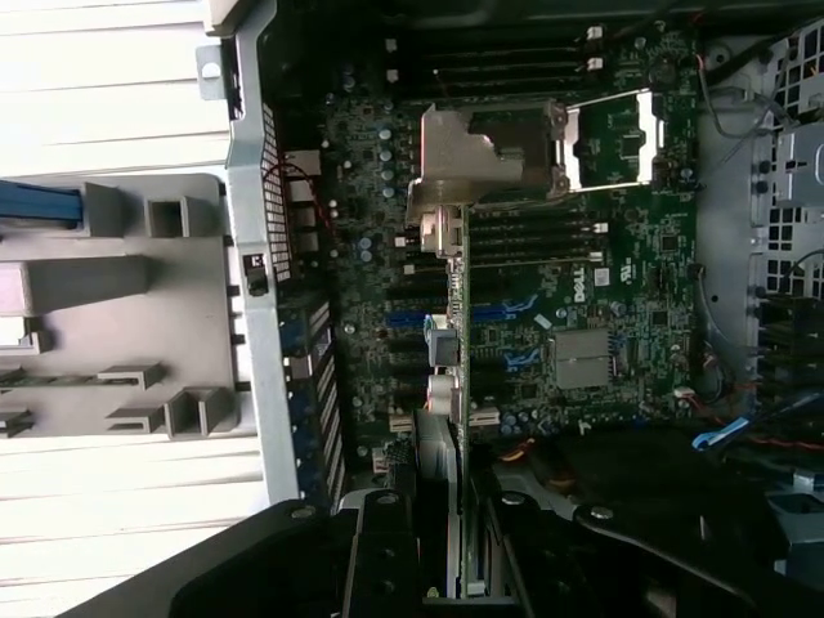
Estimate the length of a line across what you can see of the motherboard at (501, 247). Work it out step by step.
Real span ≈ 29.2 cm
Endpoints: (319, 271), (696, 223)
Apparent span = √((696 − 319)² + (271 − 223)²) = 380 px
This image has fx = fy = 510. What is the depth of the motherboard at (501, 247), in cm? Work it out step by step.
Depth = focal length × real span ÷ apparent span = 510 × 29.2 ÷ 380 = 39.2 cm
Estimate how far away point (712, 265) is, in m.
0.412
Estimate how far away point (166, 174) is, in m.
0.388
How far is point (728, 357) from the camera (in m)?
0.411
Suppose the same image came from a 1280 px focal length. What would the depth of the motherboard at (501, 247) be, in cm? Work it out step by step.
Depth = focal length × real span ÷ apparent span = 1280 × 29.2 ÷ 380 = 98.4 cm
